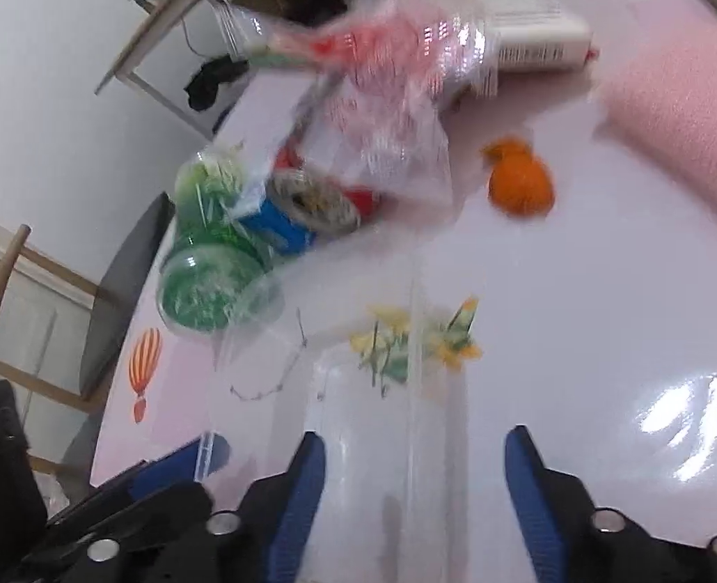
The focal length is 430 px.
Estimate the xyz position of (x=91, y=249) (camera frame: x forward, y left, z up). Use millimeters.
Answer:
(1388, 1009, 183)

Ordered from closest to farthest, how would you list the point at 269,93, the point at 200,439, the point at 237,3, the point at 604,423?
the point at 604,423, the point at 200,439, the point at 269,93, the point at 237,3

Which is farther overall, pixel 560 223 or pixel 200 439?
pixel 200 439

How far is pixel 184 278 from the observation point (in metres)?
0.239

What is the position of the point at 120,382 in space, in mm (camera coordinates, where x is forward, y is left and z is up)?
(400, 257, -88)

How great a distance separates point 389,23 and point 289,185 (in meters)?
0.101

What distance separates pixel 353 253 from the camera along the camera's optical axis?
0.814 feet

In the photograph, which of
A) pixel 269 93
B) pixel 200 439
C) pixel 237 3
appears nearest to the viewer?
pixel 200 439

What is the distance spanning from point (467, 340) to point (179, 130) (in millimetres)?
1877

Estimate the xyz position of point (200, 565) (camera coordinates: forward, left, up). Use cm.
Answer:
(6.3, 3.1, -4.8)

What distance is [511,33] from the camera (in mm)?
186

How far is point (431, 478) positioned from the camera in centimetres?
15.2

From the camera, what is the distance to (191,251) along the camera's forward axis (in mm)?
246

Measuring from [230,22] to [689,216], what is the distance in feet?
0.769

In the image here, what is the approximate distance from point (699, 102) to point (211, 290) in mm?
266

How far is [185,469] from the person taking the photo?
0.186m

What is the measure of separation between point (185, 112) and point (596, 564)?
1.428 metres

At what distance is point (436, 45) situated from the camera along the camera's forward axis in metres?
0.179

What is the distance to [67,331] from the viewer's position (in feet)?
4.917

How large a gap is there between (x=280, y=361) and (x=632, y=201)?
0.655 feet

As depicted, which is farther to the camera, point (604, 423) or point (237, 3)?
point (237, 3)

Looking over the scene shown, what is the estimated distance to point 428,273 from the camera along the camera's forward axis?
0.668ft

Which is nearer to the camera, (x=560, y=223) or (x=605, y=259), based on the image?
(x=605, y=259)
